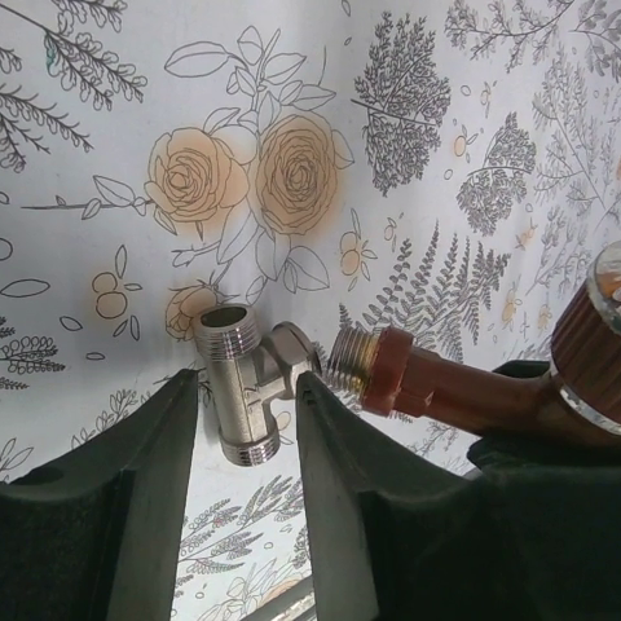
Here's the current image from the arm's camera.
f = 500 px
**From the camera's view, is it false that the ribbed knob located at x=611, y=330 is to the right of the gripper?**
no

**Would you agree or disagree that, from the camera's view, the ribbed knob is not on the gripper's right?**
disagree

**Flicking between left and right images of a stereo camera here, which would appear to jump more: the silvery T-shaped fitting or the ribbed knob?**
the ribbed knob

